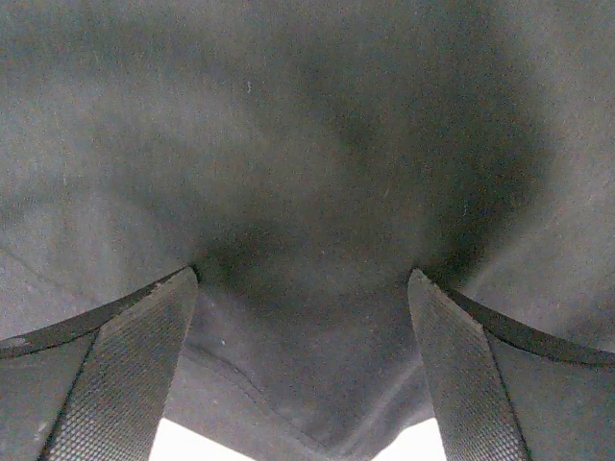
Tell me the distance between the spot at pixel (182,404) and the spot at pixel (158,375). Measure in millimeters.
~104 millimeters.
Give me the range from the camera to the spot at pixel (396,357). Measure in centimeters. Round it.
~17 centimeters.
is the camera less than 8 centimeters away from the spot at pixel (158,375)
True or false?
False.
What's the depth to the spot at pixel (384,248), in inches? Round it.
~5 inches.
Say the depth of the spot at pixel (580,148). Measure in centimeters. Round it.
~12 centimeters.
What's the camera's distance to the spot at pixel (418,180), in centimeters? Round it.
~12 centimeters.
